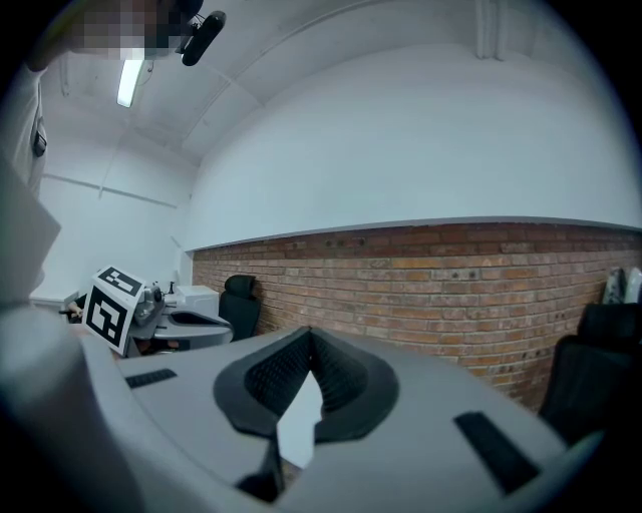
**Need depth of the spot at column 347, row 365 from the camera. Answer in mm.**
72 millimetres

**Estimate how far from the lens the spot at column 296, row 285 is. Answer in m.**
0.927 metres

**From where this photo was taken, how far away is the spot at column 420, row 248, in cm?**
62.0 centimetres

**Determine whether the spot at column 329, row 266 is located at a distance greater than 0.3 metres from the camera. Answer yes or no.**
yes

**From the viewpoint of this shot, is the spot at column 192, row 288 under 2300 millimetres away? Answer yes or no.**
yes

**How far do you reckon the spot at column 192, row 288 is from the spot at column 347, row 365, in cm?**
160.1 centimetres

